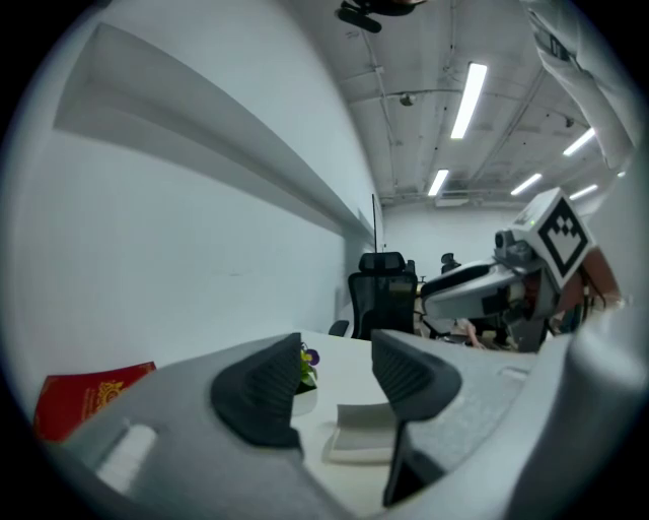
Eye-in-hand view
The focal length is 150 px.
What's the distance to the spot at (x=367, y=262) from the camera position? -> about 109.8 cm
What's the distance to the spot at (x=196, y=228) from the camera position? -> about 32.0 cm
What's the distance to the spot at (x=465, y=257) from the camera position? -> about 328.7 cm
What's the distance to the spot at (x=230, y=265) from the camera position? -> about 41.6 cm
